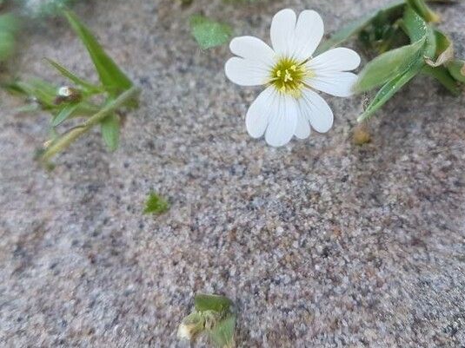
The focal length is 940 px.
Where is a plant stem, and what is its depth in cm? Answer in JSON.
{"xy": [89, 123], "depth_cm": 13.9}
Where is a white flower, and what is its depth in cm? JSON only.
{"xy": [290, 76], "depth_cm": 12.9}
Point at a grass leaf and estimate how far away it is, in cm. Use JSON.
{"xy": [100, 59], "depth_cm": 14.0}
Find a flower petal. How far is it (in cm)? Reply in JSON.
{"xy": [282, 121], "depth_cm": 12.7}
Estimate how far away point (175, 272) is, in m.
0.13
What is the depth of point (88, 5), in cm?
15.7
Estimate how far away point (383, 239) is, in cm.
12.9
